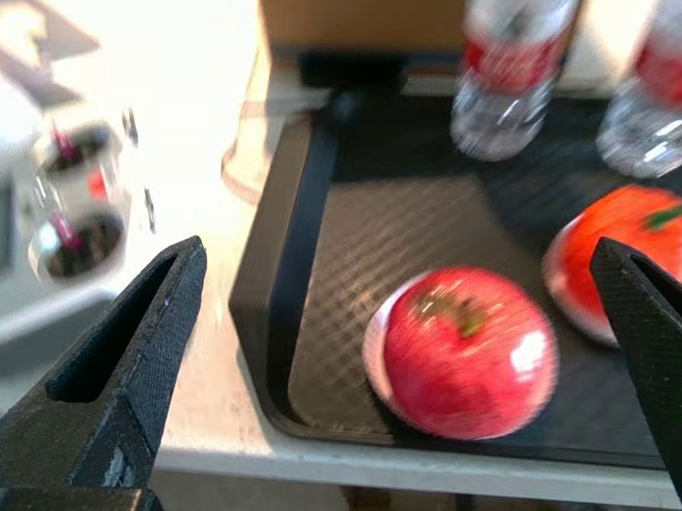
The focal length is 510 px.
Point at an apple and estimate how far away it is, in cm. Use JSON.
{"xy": [470, 356], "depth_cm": 23.0}
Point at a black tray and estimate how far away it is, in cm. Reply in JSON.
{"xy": [383, 209], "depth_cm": 37.3}
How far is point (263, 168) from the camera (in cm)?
41.7
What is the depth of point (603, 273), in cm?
11.8
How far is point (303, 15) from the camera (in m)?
0.45
